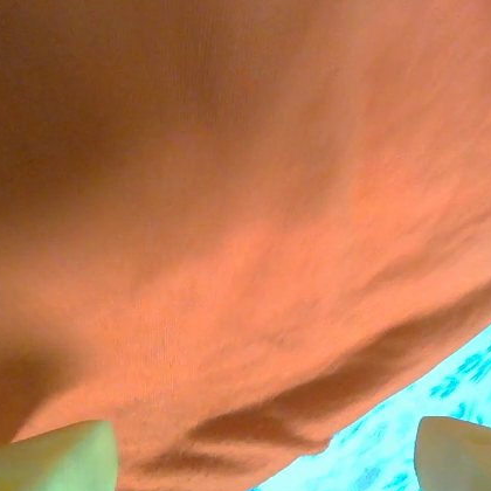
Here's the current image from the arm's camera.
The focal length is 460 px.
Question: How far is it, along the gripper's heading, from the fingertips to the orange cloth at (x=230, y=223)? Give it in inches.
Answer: The orange cloth at (x=230, y=223) lies ahead of the gripper tips, along the gripper axis, by 1.2 inches.

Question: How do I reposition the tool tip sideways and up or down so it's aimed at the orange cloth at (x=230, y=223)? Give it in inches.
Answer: The alignment correction needed for the orange cloth at (x=230, y=223) in the tool frame is 0.3 inches left and 1.4 inches up.

